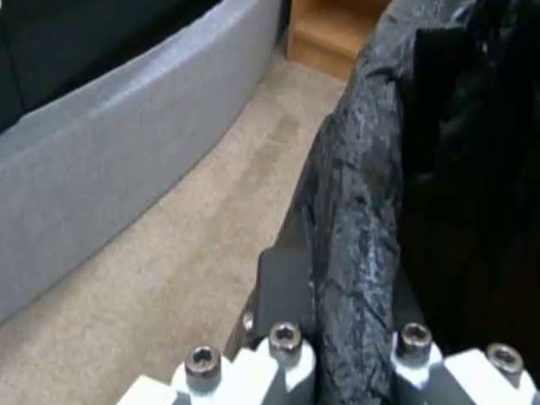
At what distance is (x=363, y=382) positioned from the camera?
0.294 ft

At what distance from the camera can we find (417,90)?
0.149 meters

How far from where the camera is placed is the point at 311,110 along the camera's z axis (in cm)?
96.2

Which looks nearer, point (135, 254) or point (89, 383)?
point (89, 383)

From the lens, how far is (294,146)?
0.868 metres

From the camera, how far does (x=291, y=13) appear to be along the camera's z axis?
1.035 m

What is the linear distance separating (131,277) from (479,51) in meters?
0.560

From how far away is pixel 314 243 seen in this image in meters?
0.119

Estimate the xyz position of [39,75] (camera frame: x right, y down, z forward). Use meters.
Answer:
(-0.275, -0.113, 0.508)

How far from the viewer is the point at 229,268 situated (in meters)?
0.655

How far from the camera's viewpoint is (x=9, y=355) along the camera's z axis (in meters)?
0.524

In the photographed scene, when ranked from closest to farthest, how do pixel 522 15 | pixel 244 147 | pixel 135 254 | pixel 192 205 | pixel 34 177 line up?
pixel 522 15 → pixel 34 177 → pixel 135 254 → pixel 192 205 → pixel 244 147

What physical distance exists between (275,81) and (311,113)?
4.93 inches

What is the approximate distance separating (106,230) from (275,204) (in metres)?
0.289

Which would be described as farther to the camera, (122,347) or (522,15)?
(122,347)

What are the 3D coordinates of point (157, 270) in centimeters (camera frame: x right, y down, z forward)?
(-17.2, 7.9, 63.6)

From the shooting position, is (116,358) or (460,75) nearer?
(460,75)

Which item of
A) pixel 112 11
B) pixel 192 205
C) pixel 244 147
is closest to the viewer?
pixel 112 11

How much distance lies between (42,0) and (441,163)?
47.1 cm

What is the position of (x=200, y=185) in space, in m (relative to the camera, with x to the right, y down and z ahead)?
(-0.125, -0.022, 0.761)

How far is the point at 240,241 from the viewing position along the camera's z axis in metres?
0.692

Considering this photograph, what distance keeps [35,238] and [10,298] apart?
0.221 feet

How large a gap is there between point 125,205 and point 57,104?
157 millimetres
